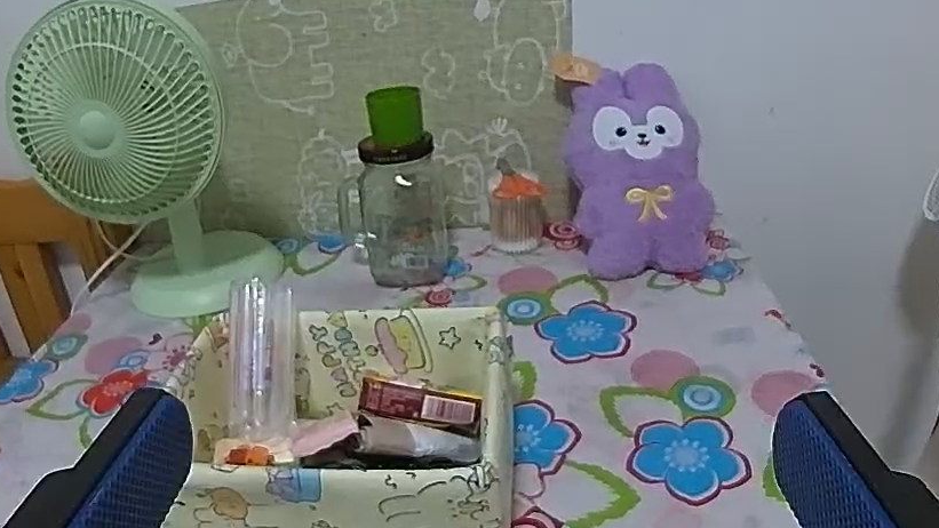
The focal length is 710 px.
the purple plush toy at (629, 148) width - 4.8 inches
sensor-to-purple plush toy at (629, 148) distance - 26.5 inches
